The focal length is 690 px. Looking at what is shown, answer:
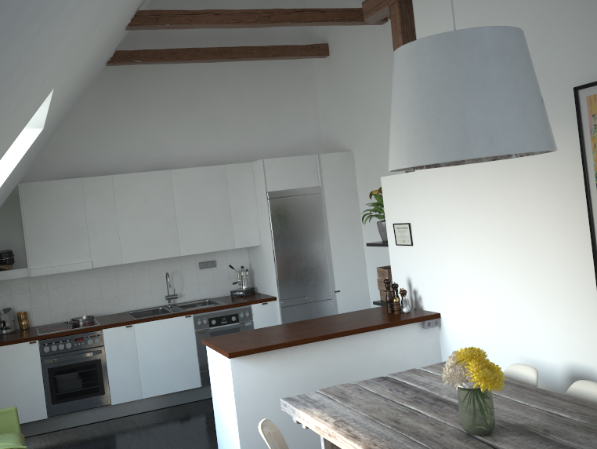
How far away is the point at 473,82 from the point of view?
2.70 meters

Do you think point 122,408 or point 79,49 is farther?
point 122,408

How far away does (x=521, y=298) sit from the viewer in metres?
4.44

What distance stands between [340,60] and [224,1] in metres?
1.52

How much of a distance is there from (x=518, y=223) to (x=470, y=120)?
6.15ft

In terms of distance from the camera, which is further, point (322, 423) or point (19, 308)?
point (19, 308)

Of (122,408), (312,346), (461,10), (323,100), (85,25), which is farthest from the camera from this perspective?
(323,100)

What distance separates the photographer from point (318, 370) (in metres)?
4.96

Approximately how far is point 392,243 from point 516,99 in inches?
125

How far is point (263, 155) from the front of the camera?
8.04 metres

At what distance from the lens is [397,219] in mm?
5709

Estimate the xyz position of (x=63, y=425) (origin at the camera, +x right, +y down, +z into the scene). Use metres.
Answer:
(-2.22, 1.90, 6.49)

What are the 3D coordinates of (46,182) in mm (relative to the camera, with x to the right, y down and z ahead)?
(-2461, -409, 6687)

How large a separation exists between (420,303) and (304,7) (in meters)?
4.31

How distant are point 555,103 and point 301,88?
181 inches

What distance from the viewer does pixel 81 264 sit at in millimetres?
6785

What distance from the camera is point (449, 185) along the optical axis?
4996 mm

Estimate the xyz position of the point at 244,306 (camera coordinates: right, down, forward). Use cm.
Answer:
(-56, 84, 714)

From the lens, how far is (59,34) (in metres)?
2.34

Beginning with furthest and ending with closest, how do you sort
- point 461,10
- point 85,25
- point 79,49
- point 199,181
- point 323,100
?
point 323,100, point 199,181, point 461,10, point 79,49, point 85,25

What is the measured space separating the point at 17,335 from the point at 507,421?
496cm

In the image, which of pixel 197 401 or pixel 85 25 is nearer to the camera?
pixel 85 25

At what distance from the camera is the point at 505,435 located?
2992 mm
